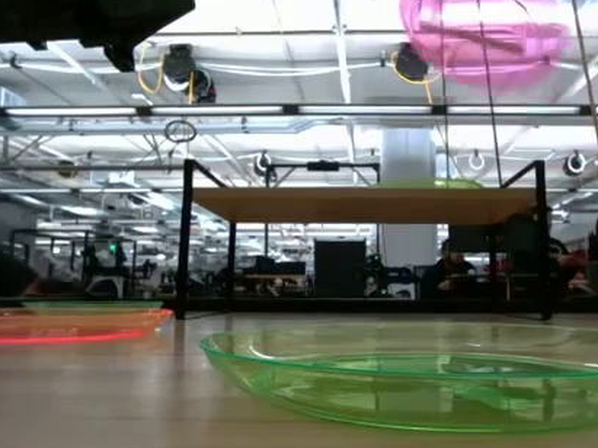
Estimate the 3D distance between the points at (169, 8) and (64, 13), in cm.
8.5
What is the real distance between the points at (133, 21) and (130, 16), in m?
0.028
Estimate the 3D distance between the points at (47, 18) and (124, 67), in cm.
9.7
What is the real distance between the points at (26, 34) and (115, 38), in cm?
7.0
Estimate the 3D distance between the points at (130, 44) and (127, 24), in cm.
1.9
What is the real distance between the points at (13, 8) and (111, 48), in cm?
9.3
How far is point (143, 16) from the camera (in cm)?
43.5
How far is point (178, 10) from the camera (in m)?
0.437
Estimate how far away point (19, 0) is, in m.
0.385
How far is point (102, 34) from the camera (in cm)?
43.6
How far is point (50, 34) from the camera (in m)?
0.410
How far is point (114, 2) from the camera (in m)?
0.396
